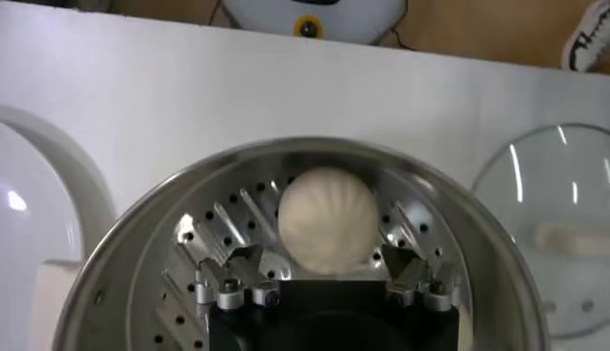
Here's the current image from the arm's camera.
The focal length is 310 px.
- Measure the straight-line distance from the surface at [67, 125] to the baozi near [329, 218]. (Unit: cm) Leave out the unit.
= 35.5
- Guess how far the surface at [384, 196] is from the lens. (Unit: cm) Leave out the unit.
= 25.3
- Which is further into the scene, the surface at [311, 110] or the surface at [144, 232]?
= surface at [311, 110]
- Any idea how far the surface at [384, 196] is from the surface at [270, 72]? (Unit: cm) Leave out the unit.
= 22.5
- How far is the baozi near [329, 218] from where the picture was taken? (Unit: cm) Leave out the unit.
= 20.5
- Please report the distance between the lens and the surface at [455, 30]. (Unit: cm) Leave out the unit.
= 110.0
